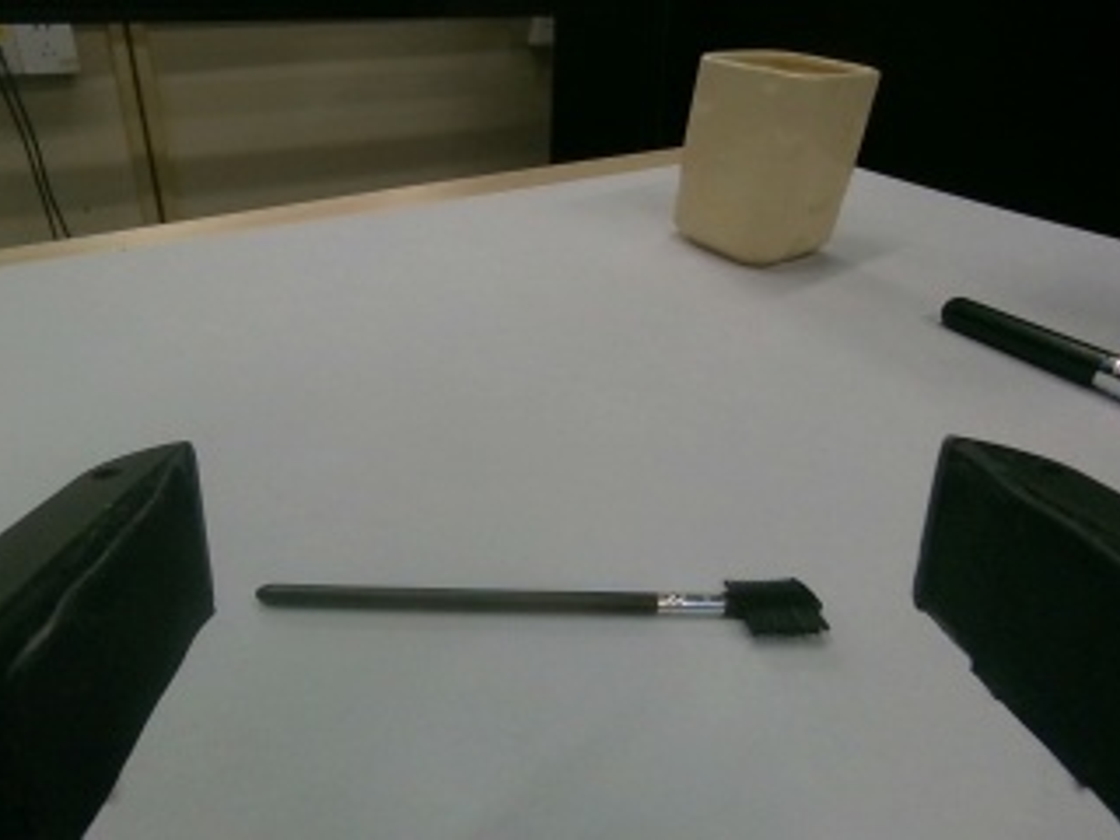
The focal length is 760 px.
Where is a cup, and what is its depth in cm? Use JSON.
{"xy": [782, 103], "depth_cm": 40.5}
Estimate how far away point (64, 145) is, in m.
1.318
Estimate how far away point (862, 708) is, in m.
0.200
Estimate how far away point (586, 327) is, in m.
0.380
